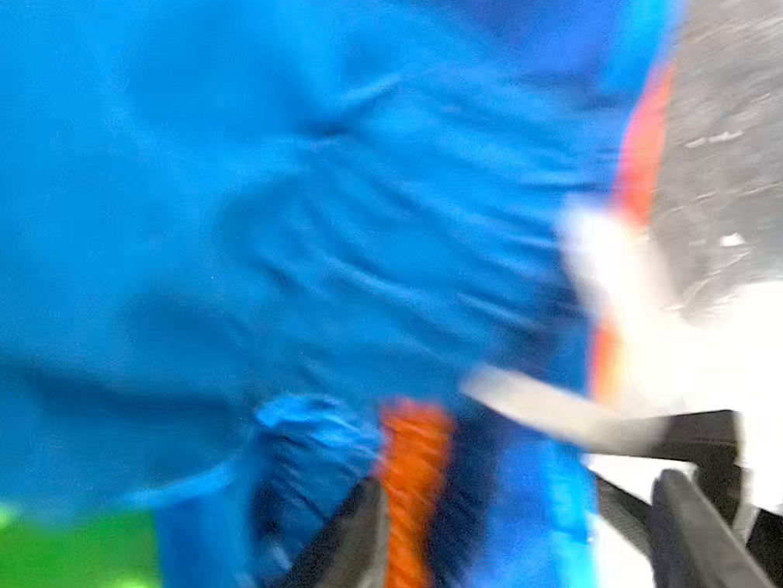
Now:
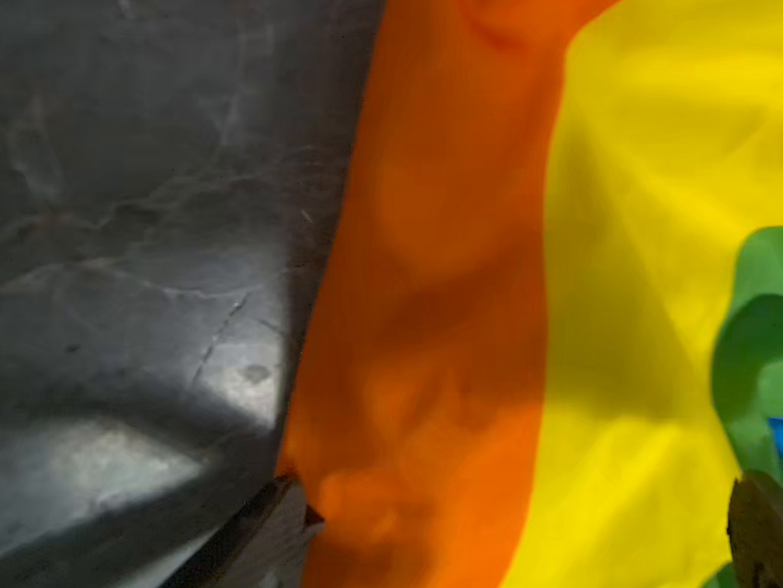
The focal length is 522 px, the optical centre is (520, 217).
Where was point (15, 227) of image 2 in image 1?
out of view
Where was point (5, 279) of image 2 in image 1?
out of view
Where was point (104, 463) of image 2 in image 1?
out of view
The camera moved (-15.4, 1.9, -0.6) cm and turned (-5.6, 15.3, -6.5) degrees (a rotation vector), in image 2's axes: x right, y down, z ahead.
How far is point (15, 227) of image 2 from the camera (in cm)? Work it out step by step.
Same point in image 1: out of view, so can't triangulate
Estimated depth ≈ 6.4 cm
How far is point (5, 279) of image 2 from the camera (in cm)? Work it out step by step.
Same point in image 1: out of view, so can't triangulate
Estimated depth ≈ 6.5 cm
